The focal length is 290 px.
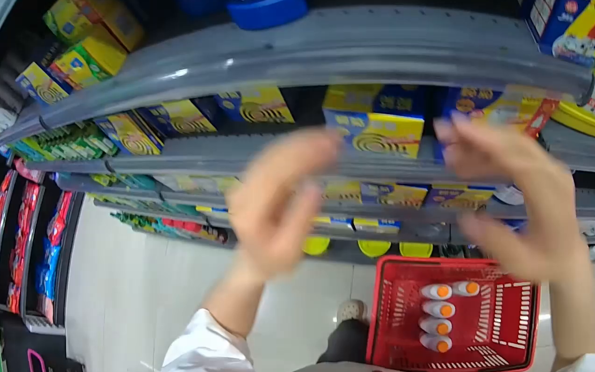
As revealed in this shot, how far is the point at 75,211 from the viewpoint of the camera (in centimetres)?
182.2

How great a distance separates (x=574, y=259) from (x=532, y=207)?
0.226 ft

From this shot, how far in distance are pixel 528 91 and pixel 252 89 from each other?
38.2cm

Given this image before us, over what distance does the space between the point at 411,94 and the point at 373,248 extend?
878mm

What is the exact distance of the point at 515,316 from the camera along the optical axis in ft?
1.873

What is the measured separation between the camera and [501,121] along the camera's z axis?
0.262m

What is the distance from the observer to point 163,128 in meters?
0.560

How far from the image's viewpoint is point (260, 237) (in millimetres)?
198

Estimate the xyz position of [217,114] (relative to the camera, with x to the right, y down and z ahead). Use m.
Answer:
(-0.151, -0.132, 0.511)

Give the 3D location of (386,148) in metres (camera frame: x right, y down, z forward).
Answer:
(0.131, -0.055, 0.407)

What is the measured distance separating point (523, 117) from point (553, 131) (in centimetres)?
7.9

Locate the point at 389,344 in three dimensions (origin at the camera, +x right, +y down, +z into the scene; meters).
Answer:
(0.246, 0.448, 0.686)

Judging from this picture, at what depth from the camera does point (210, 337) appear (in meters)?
0.284

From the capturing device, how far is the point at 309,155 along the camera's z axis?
0.187 meters

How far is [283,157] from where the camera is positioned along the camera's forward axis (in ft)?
0.623

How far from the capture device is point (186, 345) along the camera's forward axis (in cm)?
28.3

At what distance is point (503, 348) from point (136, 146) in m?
1.097
